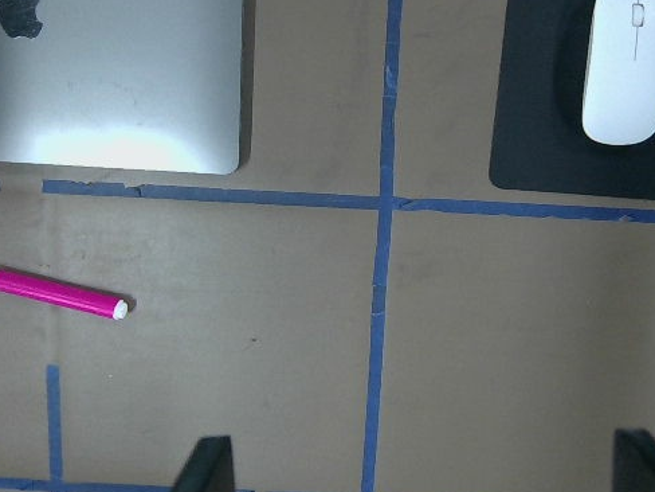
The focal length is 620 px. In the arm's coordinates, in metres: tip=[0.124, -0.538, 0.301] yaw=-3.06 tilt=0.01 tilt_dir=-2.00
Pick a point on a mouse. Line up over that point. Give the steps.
Mouse: pixel (634, 20)
Where the gripper would land: (387, 258)
Offset right in the picture ≈ 0.168 m
Offset up in the picture ≈ 0.161 m
Picture right, in the arm's axes = (cos(yaw), sin(yaw)) = (cos(-3.06), sin(-3.06)) = (-0.997, -0.082)
Picture up, in the arm's axes = (-sin(yaw), cos(yaw)) = (0.082, -0.997)
Move = offset right × picture right + offset up × picture up = 0.168 × (-0.997, -0.082) + 0.161 × (0.082, -0.997) = (-0.154, -0.174) m
Goal = tip + move = (0.124, -0.538) + (-0.154, -0.174) = (-0.030, -0.712) m
Distance to move = √((-0.154)² + (-0.174)²) = 0.232 m
Lined up before moving (within 0.02 m)? 0.232 ≥ 0.02, so no
